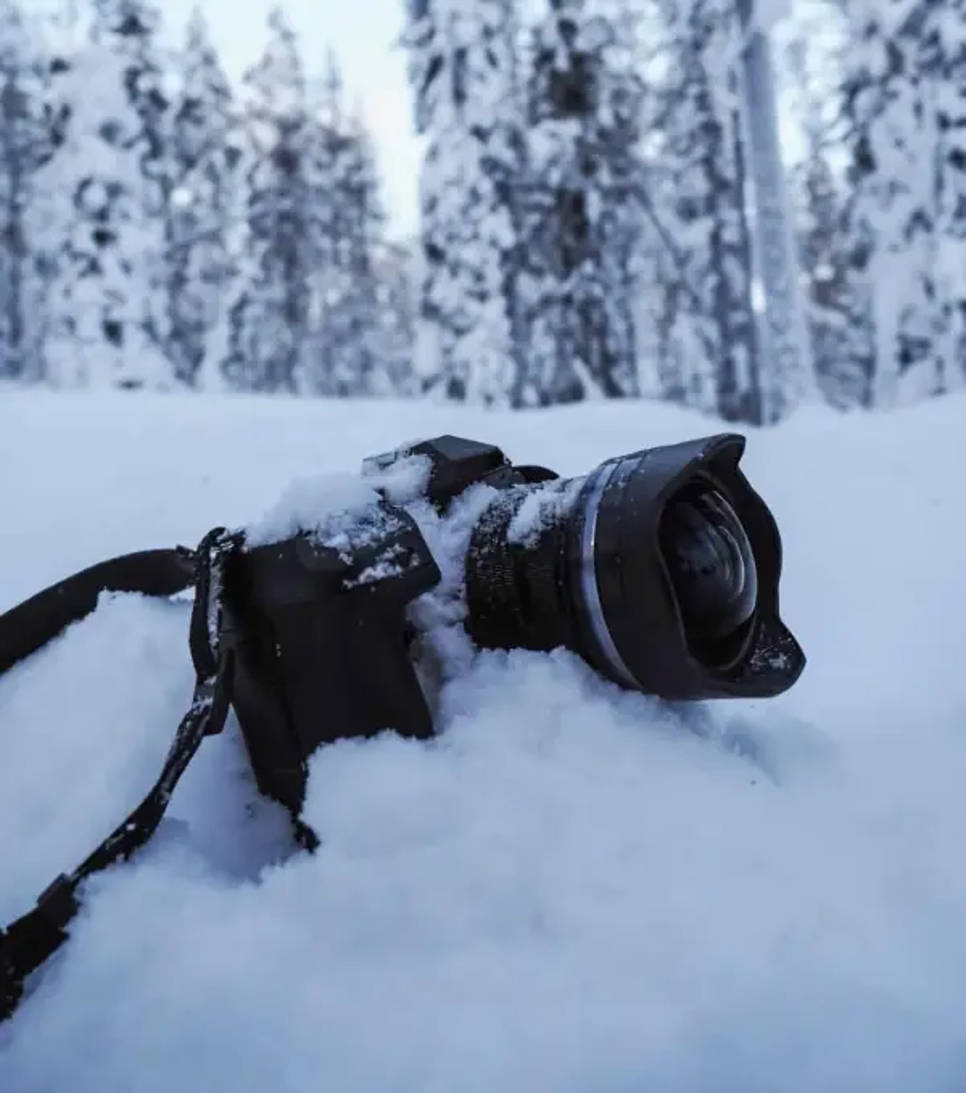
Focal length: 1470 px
The lens hood has a width of 2.9 in.
The real width of the camera lens located at (641, 573) is roughly 2.8 in.
From the viewpoint of this photo, the lens glass element is 16.7 in away.
At full length, the lens glass element measures close to 1.8 in.
